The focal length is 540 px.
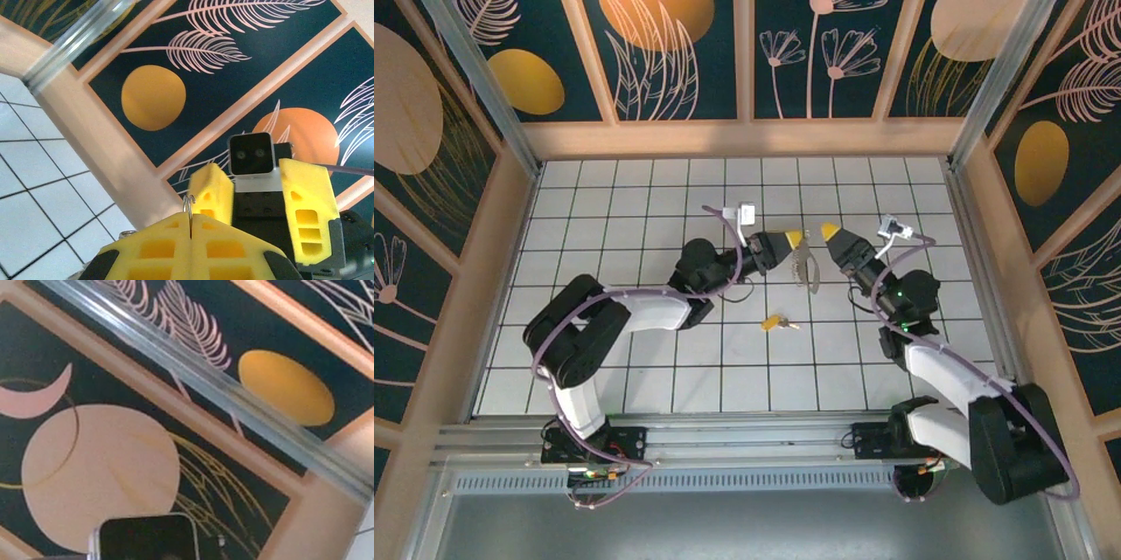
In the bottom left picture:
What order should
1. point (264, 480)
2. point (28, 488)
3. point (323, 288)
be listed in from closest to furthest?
point (323, 288), point (28, 488), point (264, 480)

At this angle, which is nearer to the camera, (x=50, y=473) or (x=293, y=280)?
(x=293, y=280)

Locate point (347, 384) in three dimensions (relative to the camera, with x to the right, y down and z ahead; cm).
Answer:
(23.7, -5.3, 78.3)

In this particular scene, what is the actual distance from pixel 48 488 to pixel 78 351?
0.245 meters

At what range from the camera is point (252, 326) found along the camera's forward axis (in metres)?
0.807

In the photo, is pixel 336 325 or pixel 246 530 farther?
pixel 246 530

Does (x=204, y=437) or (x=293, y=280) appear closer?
(x=293, y=280)

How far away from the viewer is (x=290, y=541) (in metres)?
0.897

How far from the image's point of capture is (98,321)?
967 millimetres

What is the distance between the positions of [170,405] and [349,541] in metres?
0.377

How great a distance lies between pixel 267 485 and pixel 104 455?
0.282 meters

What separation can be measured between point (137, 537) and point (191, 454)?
69.8 cm

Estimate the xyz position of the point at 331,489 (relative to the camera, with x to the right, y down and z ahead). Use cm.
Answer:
(25.7, 12.4, 94.6)

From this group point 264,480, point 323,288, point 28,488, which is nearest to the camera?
point 323,288

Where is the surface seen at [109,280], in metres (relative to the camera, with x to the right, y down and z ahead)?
(-0.132, -0.238, 0.923)

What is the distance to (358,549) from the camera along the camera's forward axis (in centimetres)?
81.4

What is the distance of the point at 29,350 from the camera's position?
3.026ft

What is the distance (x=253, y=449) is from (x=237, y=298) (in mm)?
287

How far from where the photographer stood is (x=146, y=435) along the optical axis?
91.4 centimetres

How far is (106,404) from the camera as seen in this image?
0.919 metres

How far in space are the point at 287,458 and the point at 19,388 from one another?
0.473 meters

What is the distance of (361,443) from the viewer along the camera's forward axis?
0.878 m

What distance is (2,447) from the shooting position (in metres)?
0.856
